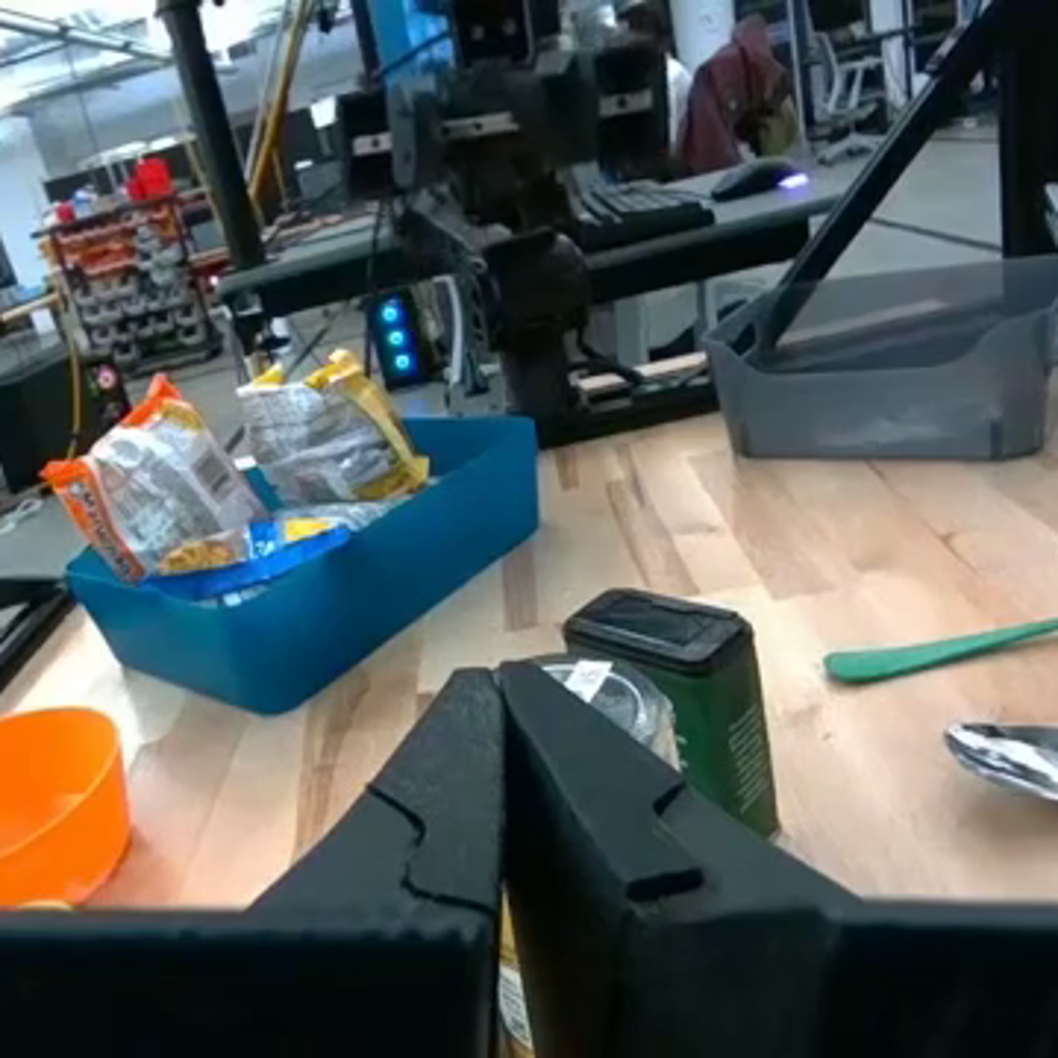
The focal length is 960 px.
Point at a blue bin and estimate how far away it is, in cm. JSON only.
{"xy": [260, 650], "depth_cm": 46.6}
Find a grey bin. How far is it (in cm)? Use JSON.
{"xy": [880, 333], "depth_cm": 66.3}
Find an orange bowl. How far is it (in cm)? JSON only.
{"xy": [30, 841], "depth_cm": 35.4}
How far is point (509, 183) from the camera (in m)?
0.549
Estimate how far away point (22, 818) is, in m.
0.438
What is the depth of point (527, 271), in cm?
68.5
